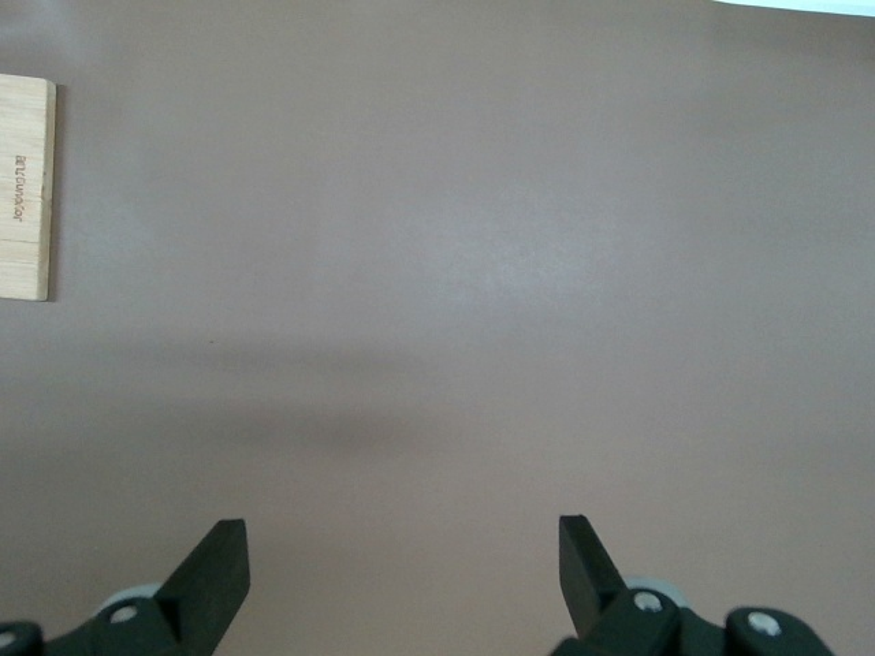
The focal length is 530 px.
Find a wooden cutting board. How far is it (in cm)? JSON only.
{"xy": [25, 96], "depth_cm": 55.9}
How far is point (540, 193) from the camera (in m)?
0.600
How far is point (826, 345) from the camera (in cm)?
62.0
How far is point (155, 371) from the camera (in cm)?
59.5
